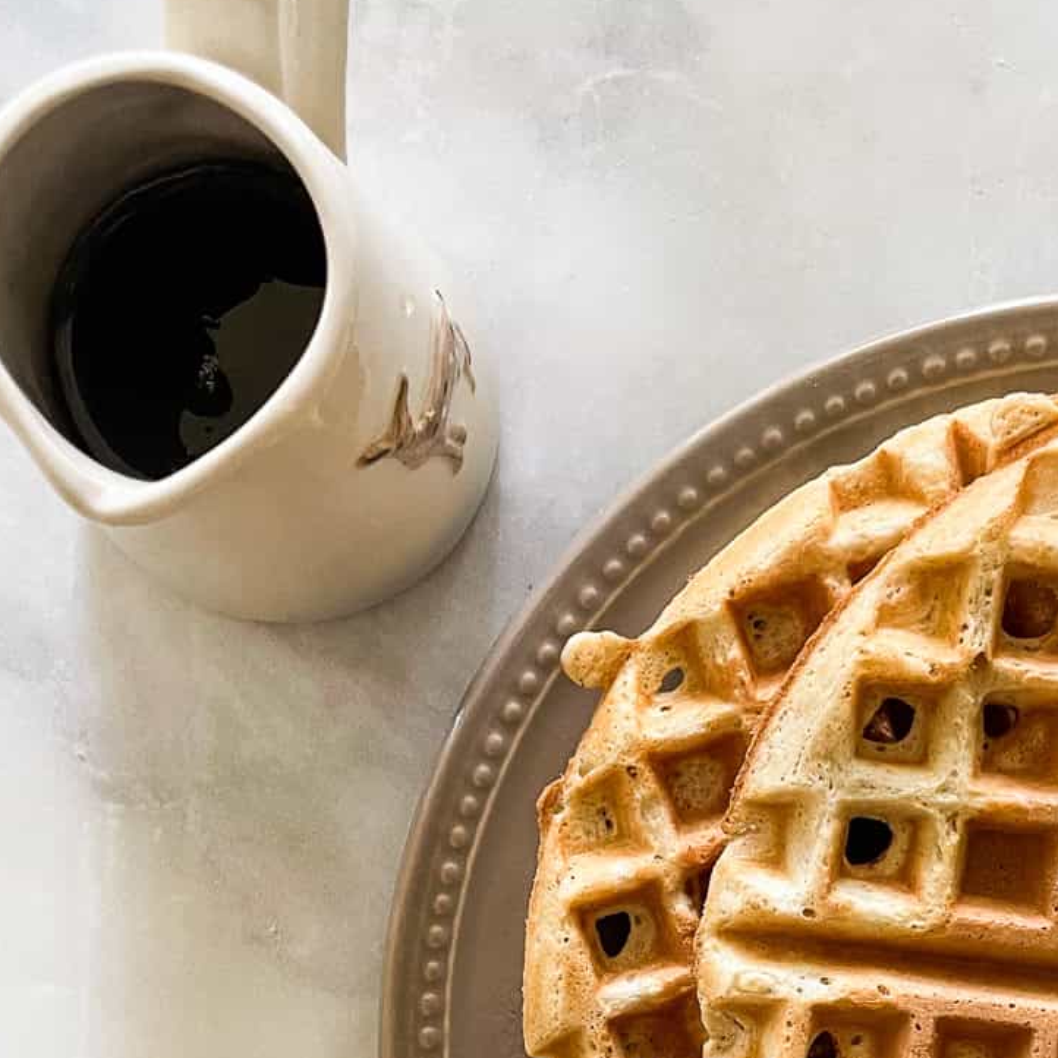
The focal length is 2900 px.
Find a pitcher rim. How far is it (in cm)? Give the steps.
Position in the image: (6, 387)
Opposite edges: (95, 518), (189, 54)
Apparent size = sqrt((189 - 95)**2 + (518 - 54)**2) = 473 px
Actual size ~ 5.9 cm
Distance from the camera = focal length * actual size / apparent size = 2900 * 5.9 / 473 = 36.2 cm
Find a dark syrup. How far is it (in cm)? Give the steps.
Position in the image: (183, 312)
Opposite edges: (90, 454), (280, 169)
Apparent size = sqrt((280 - 90)**2 + (454 - 169)**2) = 343 px
Actual size ~ 4.8 cm
Distance from the camera = focal length * actual size / apparent size = 2900 * 4.8 / 343 = 40.6 cm
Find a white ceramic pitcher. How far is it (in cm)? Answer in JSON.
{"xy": [381, 306], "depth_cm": 37.6}
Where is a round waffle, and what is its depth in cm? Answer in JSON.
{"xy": [655, 1025], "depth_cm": 40.9}
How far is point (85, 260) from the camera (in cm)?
39.9
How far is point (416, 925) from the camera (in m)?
0.429
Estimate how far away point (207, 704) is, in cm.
46.0
